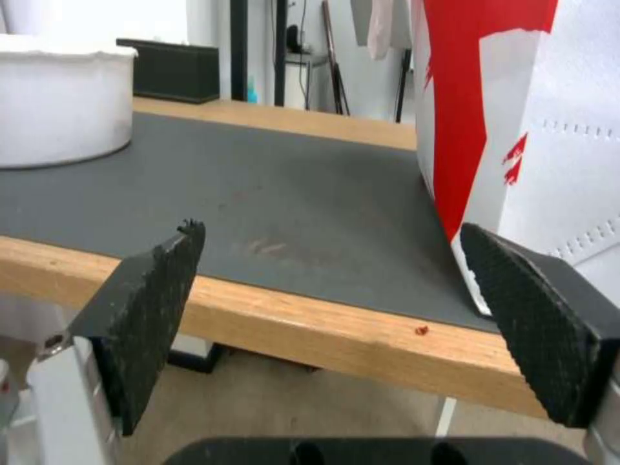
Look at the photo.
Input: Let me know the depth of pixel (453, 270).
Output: about 10.7 inches
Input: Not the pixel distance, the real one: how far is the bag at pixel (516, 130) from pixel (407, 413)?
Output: about 43.7 inches
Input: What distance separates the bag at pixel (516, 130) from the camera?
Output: about 7.4 inches
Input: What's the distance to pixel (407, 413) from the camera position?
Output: about 44.5 inches
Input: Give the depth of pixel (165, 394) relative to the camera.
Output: about 43.8 inches
